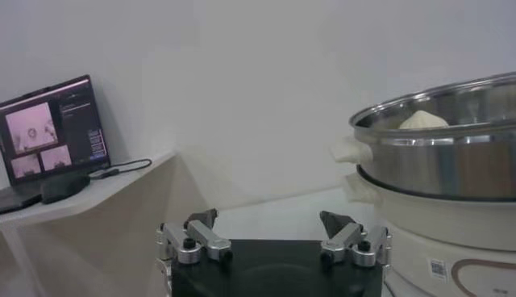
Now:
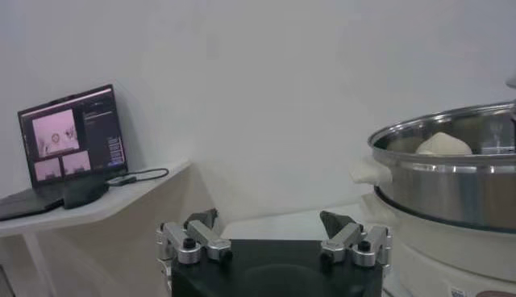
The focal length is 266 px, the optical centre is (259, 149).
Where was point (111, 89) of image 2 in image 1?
[89, 80]
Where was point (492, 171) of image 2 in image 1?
[468, 141]
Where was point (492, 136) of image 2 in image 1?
[469, 112]
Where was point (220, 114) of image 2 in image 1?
[203, 102]
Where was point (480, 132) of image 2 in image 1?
[458, 109]
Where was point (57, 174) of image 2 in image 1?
[36, 170]
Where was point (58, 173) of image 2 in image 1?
[37, 170]
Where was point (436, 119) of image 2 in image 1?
[416, 98]
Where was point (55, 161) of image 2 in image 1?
[33, 157]
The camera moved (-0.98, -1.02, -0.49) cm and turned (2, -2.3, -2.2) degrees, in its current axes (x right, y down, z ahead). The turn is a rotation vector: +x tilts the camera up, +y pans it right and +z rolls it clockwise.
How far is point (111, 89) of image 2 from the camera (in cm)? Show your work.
Same point in image 1: (89, 80)
Lens distortion: small
With the camera's turn undone = (89, 80) rotated by (-2, 2.3, 2.2) degrees = (108, 85)
Disparity in y = 85 − 89 = -4 px, too small to triangulate
Depth ≈ 74.0 cm
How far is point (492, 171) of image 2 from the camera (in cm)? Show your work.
Same point in image 1: (468, 141)
Lens distortion: small
With the camera's turn undone = (468, 141) rotated by (-2, 2.3, 2.2) degrees = (486, 159)
Disparity in y = 159 − 171 = -12 px
Pixels from centre = 159 − 149 = 10 px
Depth = (focal length × move down − pixels from centre × move ahead) / disparity = (266 × (-1.02) − 10 × (-0.49)) / (-12) = (-271.32 − (-4.9)) / (-12) = -266.42 / (-12) = 22.2 cm
